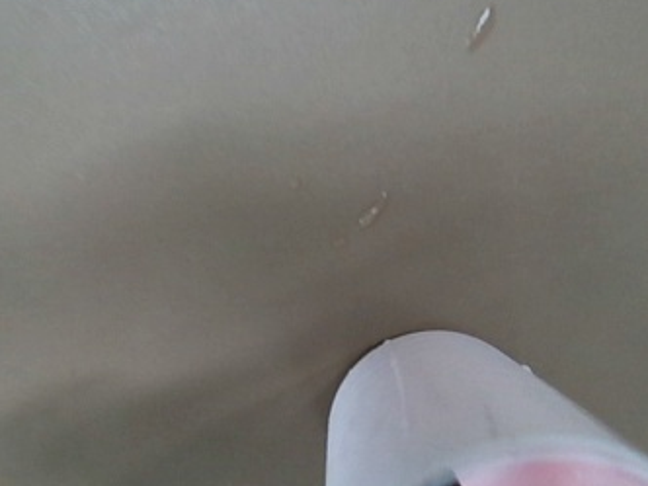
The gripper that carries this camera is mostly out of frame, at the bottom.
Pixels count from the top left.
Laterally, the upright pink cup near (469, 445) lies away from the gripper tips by 5.5 cm to the right.
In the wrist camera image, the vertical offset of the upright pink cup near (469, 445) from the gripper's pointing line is 1.5 cm up.
